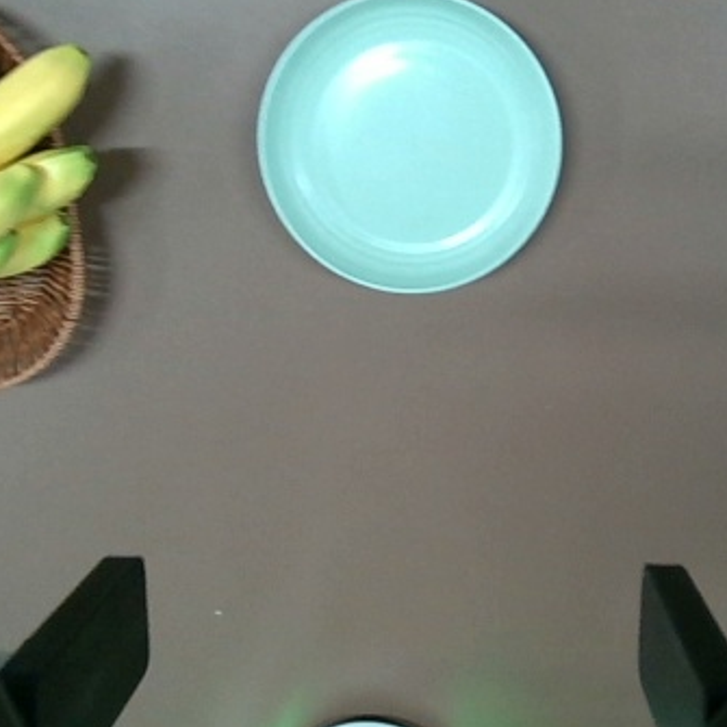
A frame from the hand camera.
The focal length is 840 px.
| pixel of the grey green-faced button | Not in view |
